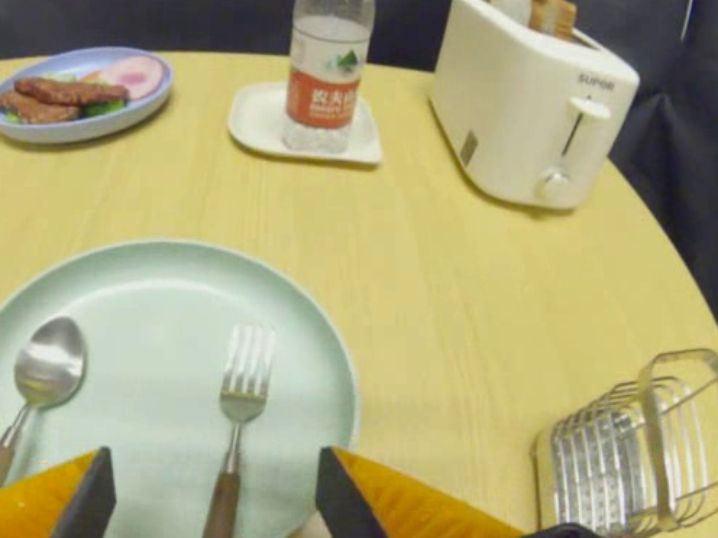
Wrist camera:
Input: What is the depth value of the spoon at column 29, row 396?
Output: Roughly 182 millimetres.
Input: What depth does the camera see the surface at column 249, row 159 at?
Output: Roughly 388 millimetres.
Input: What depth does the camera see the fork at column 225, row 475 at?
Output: Roughly 190 millimetres.
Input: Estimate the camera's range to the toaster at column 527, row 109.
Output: Roughly 331 millimetres.
